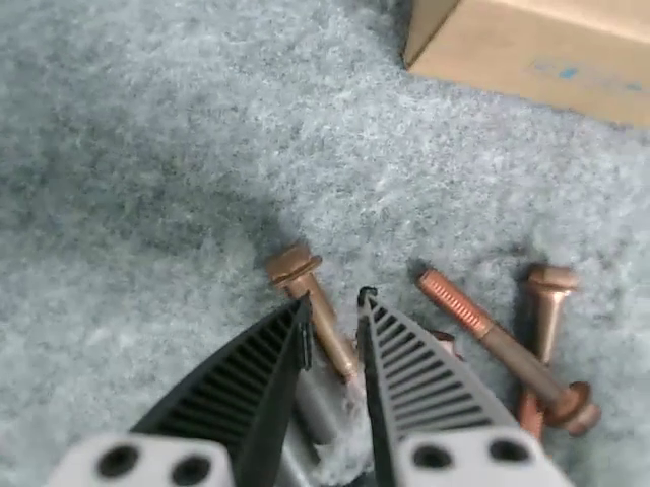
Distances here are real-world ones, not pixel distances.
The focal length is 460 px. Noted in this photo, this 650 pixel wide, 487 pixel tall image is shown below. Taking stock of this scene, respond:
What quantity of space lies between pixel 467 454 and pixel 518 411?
0.109m

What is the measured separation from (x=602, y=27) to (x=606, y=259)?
3.55 inches

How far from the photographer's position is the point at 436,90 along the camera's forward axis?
0.173 m

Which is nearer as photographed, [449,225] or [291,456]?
[291,456]

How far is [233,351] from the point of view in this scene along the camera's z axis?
4.28 inches

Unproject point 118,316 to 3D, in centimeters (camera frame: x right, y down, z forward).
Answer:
(-6.9, 2.5, 15.3)

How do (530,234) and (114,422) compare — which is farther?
(530,234)

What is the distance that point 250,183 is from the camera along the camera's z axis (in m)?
0.162

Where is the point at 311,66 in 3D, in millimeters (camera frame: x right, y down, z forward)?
(-5, -64, 168)

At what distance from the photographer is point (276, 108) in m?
0.165

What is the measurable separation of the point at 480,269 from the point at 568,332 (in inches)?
1.64

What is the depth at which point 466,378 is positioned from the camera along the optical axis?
9.6 centimetres

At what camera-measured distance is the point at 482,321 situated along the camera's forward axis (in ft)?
0.528

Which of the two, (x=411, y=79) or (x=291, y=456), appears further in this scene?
(x=411, y=79)

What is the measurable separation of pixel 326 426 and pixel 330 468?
0.019 meters

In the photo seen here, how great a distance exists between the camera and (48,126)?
15.5cm

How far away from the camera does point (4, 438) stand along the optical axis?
0.146 metres

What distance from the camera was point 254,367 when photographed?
104 millimetres

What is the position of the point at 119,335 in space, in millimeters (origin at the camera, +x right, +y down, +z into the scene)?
(-69, 31, 153)

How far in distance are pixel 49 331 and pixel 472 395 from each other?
0.437 feet

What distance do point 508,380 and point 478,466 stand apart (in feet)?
0.351
